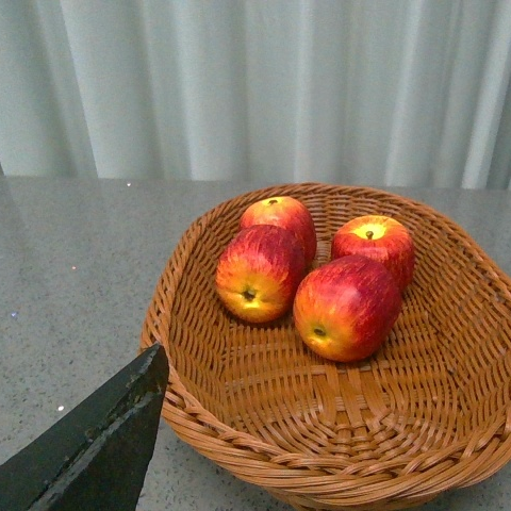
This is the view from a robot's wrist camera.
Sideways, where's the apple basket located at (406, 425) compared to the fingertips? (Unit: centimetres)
The left/right displacement of the apple basket located at (406, 425) relative to the tool tip is 5.4 cm right.

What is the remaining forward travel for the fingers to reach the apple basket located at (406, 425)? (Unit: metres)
The approach-axis offset between the TCP and the apple basket located at (406, 425) is 0.092 m.

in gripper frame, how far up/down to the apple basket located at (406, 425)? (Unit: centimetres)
The up/down offset of the apple basket located at (406, 425) from the tool axis, in the end effector's frame, is 14.0 cm down.

